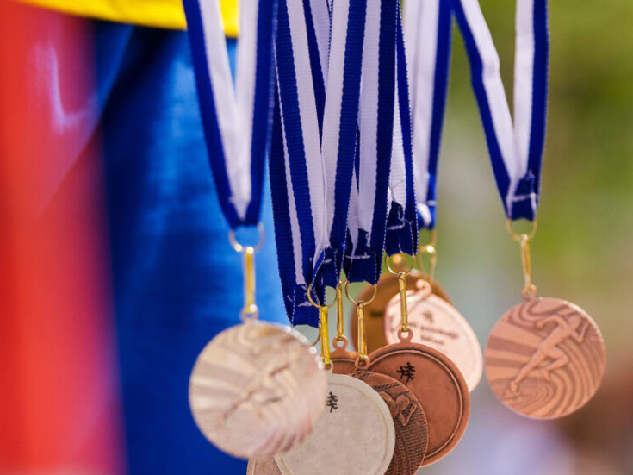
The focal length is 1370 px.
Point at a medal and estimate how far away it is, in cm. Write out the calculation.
Pixel: (257, 383)
Endpoints: (252, 247), (258, 455)
Size in pixels = √((258 − 252)² + (455 − 247)²) = 208 px
Real size ≈ 6.8 cm
Depth = focal length × real size / size in pixels = 1370 × 6.8 / 208 = 44.8 cm
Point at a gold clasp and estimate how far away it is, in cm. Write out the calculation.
Pixel: (248, 271)
Endpoints: (250, 319), (257, 223)
Size in pixels = √((257 − 250)² + (319 − 223)²) = 96 px
Real size ≈ 3.2 cm
Depth = focal length × real size / size in pixels = 1370 × 3.2 / 96 = 45.7 cm
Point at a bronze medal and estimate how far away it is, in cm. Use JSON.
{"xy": [400, 422], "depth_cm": 51.6}
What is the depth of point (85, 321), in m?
0.529
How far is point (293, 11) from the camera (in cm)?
50.5
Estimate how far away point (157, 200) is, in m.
0.523
